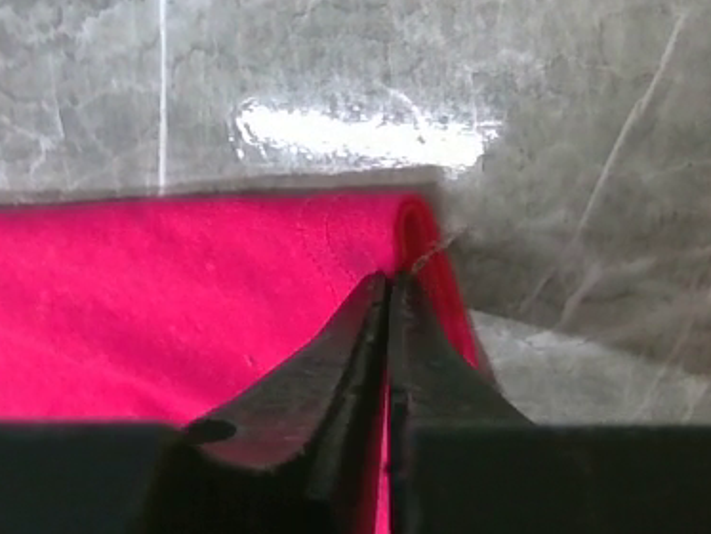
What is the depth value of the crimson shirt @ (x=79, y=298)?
8.1 in
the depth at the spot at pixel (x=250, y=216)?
6.5 in
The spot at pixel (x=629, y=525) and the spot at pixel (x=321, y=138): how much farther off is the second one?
4.6 in
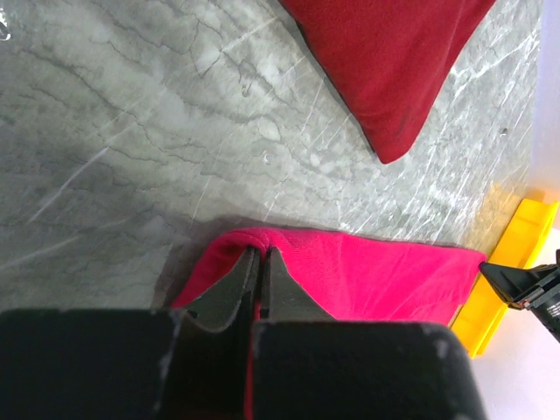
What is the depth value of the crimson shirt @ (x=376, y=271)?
11.6 in
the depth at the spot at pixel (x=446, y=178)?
13.5 in
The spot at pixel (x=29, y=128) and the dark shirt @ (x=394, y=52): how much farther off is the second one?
2.3 in
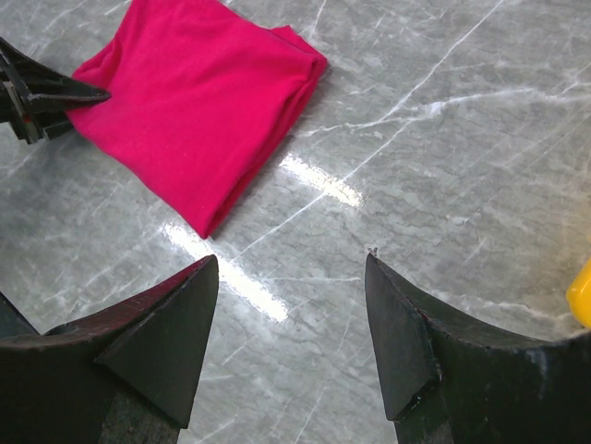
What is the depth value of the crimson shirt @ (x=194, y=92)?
14.9 in
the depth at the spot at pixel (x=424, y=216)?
12.6 in
